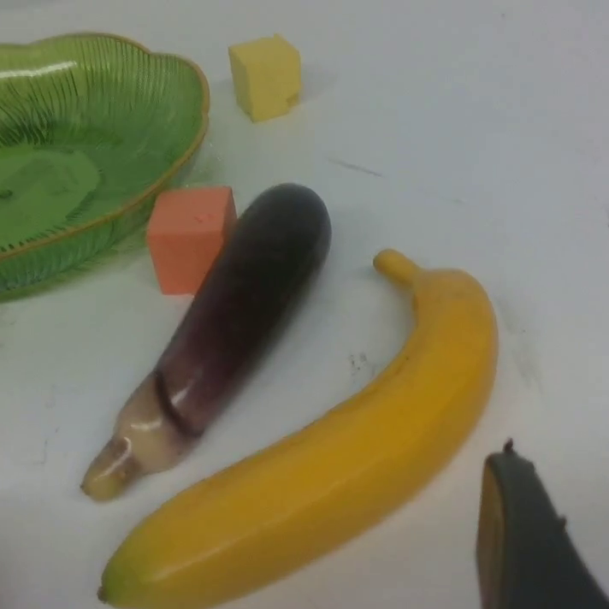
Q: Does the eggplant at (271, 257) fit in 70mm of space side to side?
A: Yes.
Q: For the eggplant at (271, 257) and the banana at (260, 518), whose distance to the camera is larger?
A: eggplant
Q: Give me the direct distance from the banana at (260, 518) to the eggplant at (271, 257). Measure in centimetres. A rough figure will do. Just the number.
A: 12
